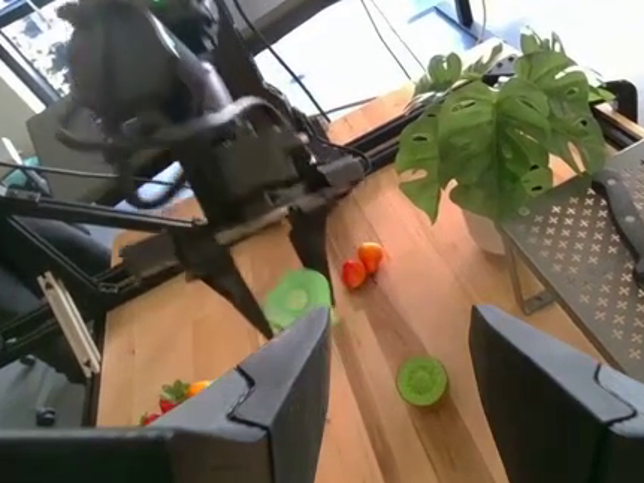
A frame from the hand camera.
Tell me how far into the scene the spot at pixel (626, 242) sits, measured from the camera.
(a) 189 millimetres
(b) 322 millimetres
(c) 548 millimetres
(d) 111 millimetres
(b) 322 millimetres
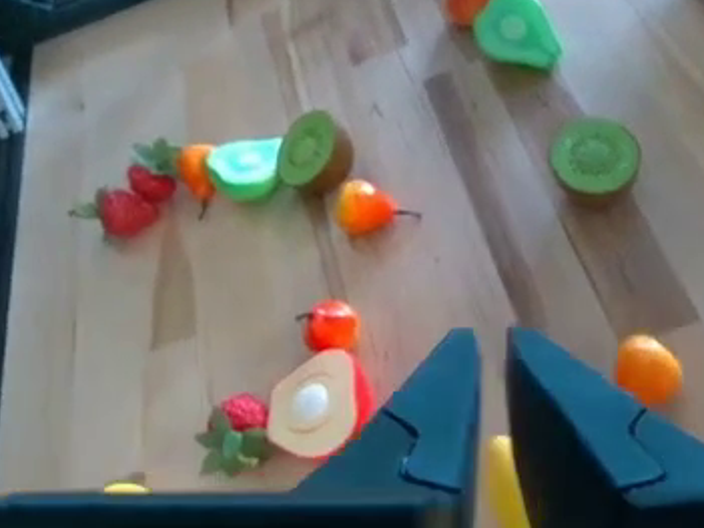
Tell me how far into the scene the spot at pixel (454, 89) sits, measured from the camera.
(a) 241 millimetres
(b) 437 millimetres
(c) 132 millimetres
(b) 437 millimetres
